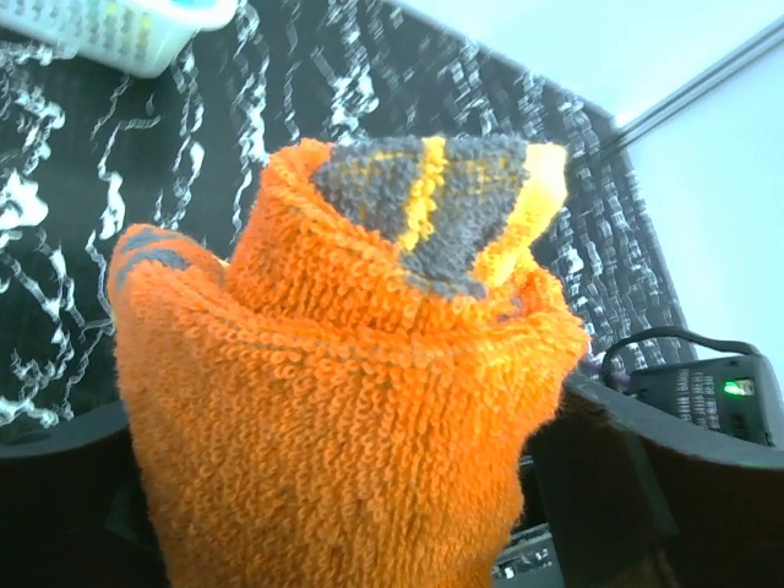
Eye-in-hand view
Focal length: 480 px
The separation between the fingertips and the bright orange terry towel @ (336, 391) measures 8.7 centimetres.
